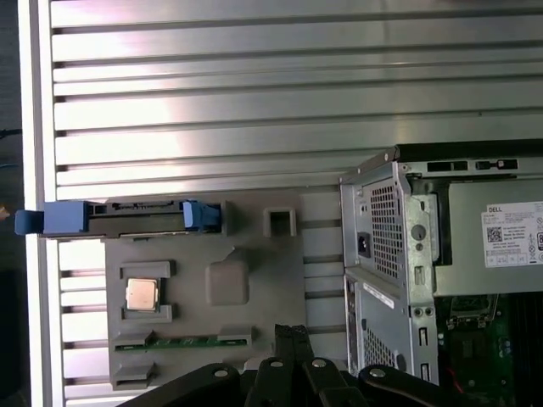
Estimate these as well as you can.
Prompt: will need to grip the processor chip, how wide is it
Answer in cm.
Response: 3.4 cm

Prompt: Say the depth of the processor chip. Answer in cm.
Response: 35.4 cm

